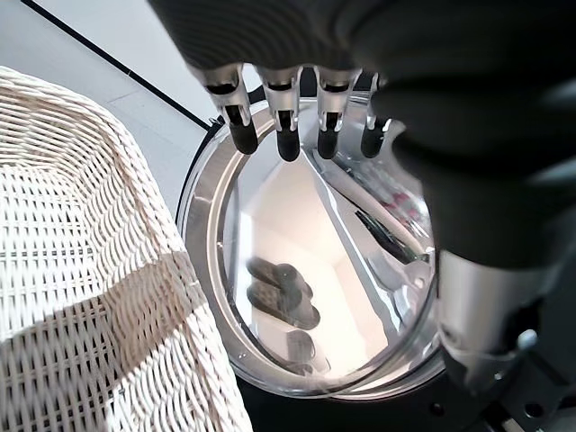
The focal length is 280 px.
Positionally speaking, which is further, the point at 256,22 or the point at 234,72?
the point at 234,72

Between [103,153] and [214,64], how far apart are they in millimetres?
213

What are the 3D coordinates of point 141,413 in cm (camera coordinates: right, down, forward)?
(-9.6, 11.3, 17.5)

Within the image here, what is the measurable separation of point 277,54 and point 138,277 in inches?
7.42

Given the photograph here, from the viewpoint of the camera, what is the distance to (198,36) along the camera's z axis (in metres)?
0.07

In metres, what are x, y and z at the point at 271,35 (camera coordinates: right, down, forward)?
(-0.006, -0.045, 0.065)

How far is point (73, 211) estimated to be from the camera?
9.16 inches

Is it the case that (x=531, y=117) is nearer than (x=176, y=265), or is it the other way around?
(x=531, y=117)

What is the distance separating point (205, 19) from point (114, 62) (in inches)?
62.07

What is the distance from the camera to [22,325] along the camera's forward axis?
0.567 feet

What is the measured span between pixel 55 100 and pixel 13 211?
0.290 ft

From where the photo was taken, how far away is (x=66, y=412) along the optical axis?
0.16m

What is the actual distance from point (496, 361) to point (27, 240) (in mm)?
276

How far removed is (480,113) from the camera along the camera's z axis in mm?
49

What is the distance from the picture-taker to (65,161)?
240mm

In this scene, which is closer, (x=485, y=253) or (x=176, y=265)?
(x=485, y=253)

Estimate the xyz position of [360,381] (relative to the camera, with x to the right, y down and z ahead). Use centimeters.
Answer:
(5.6, 13.0, 24.4)

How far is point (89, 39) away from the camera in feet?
3.92

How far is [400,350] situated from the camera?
0.24 metres

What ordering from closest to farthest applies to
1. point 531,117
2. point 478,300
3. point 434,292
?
point 531,117, point 478,300, point 434,292

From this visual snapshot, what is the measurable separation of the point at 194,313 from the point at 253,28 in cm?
16.4

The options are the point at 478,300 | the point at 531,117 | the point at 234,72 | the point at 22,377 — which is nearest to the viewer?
the point at 531,117

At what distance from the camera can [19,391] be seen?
0.509 ft
